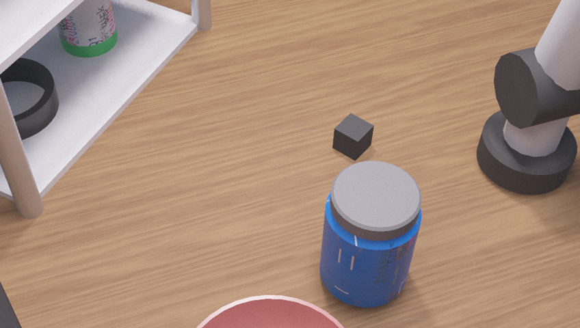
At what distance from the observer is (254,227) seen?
0.654 m

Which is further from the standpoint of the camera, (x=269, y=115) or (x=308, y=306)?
(x=269, y=115)

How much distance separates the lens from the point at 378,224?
1.741 feet

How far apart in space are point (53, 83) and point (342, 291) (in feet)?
1.106

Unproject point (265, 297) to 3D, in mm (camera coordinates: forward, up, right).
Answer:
(565, -98, -18)

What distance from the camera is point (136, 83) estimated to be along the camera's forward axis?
757 millimetres

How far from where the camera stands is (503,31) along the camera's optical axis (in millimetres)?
838

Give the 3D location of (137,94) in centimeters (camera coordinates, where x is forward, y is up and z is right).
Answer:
(75.7, 6.8, -14.9)

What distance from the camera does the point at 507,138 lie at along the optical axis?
0.677m

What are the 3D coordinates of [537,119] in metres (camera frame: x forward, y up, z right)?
(0.613, 0.035, 0.196)

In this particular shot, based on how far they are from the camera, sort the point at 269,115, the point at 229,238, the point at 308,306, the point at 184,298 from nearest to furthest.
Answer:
the point at 308,306
the point at 184,298
the point at 229,238
the point at 269,115

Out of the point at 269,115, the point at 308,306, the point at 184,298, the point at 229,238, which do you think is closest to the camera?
the point at 308,306

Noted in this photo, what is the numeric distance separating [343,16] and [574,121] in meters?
0.267

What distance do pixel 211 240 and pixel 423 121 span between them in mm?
240

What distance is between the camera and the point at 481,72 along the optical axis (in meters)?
0.792

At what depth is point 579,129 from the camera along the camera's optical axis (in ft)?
2.434

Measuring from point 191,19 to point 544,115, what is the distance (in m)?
0.391

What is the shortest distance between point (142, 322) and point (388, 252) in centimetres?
19.7

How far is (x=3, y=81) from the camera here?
2.466ft

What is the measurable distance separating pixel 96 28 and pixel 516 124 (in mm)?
408

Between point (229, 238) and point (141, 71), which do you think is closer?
point (229, 238)

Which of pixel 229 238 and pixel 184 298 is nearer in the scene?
pixel 184 298

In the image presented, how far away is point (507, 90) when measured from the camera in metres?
0.638
